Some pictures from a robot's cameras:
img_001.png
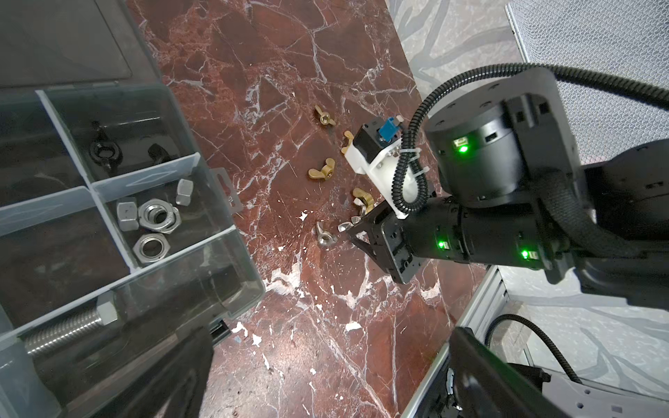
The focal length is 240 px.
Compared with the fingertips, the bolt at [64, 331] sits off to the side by 188 millimeters to the left.
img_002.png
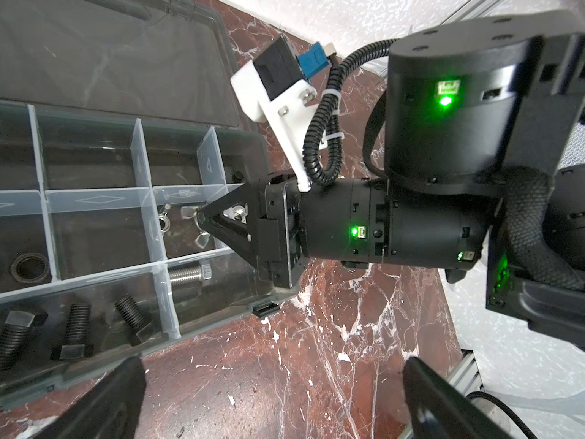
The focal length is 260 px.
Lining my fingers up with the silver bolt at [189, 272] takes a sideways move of 88 millimeters to the left.
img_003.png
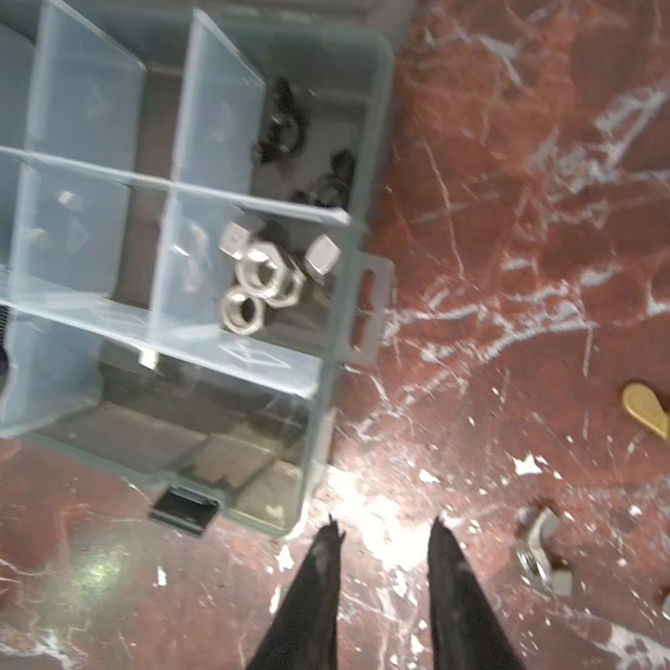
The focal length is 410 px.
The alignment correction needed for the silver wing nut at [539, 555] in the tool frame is 76 millimeters to the right and 92 millimeters down.
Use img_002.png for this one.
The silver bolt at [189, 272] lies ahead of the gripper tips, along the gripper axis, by 159 millimeters.
